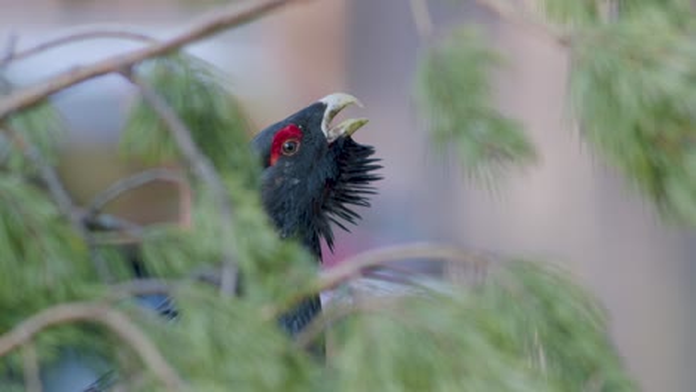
true distance the brown branch @ 381,260 to the thin branch @ 201,171 (centimeters): 22
true distance the spot at pixel 527,266 to the spot at pixel 649,45 (centimeters): 24
true distance the spot at pixel 263,337 to the spot at pixel 650,76 (centimeters): 42
distance camera to the spot at pixel 527,266 (centimeters): 176
